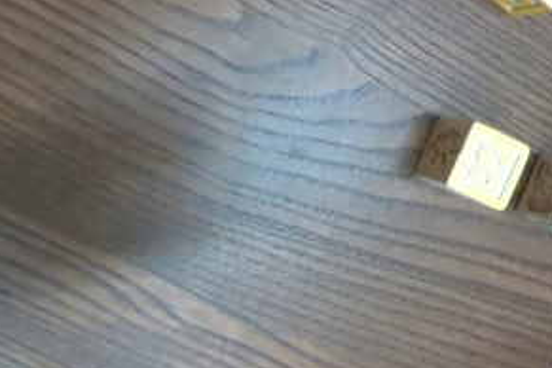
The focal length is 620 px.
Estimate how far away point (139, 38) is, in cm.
26.4
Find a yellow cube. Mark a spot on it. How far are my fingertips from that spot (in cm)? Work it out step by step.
Where the fingertips would meet: pixel (224, 348), depth: about 9.5 cm
Yellow cube: pixel (475, 158), depth: about 26.1 cm
Forward = object depth - fingertip depth = 26.1 - 9.5 = 16.6 cm
Right of the fingertips: about 10.4 cm
Down from the fingertips: about -2.2 cm
Total distance = sqrt(forward^2 + right^2 + down^2) = sqrt(16.6^2 + 10.4^2 + (-2.2)^2) = 19.7 cm
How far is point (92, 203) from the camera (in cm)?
26.5
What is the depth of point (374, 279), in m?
0.290
